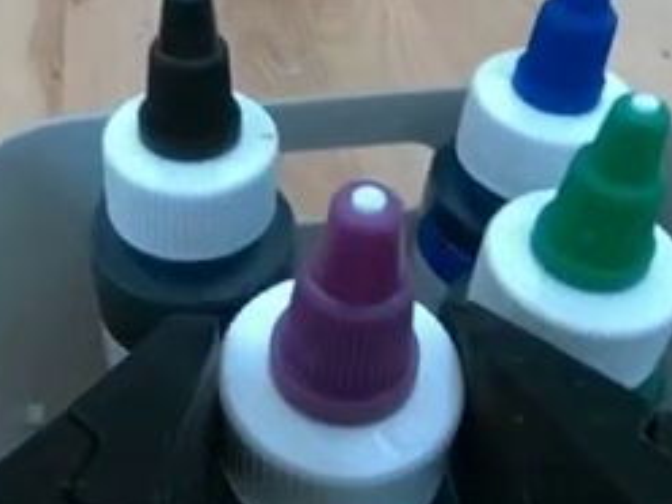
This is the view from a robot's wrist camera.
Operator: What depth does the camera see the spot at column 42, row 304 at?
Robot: Its depth is about 16.6 cm.
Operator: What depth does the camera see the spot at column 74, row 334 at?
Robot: Its depth is about 17.5 cm.
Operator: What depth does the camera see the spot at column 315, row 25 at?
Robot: Its depth is about 33.6 cm.
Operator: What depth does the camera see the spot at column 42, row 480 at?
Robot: Its depth is about 6.3 cm.
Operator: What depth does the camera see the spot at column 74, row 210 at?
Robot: Its depth is about 15.7 cm.
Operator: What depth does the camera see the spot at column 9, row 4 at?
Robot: Its depth is about 33.0 cm.
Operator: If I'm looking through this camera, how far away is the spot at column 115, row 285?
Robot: Maybe 13.5 cm.
